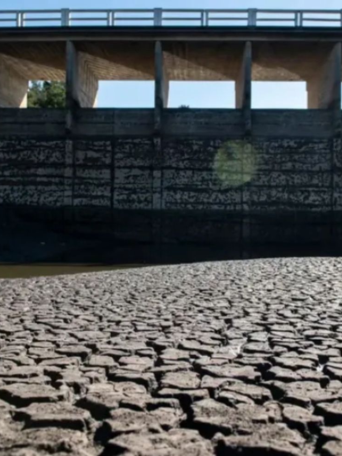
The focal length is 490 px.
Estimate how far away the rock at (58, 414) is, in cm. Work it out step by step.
Edge pixels: (14, 412), (91, 417)
Physical size ~ 35.9 cm
Size in pixels = sqrt((91 - 14)**2 + (417 - 412)**2) = 77 px
Distance = focal length * physical size / size in pixels = 490 * 35.9 / 77 = 228.5 cm
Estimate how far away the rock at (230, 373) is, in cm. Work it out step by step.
Edge pixels: (201, 367), (260, 375)
Physical size ~ 36.5 cm
Size in pixels = sqrt((260 - 201)**2 + (375 - 367)**2) = 60 px
Distance = focal length * physical size / size in pixels = 490 * 36.5 / 60 = 298.1 cm
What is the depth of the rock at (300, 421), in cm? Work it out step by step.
Edge pixels: (281, 410), (319, 427)
Physical size ~ 19.1 cm
Size in pixels = sqrt((319 - 281)**2 + (427 - 410)**2) = 42 px
Distance = focal length * physical size / size in pixels = 490 * 19.1 / 42 = 222.8 cm
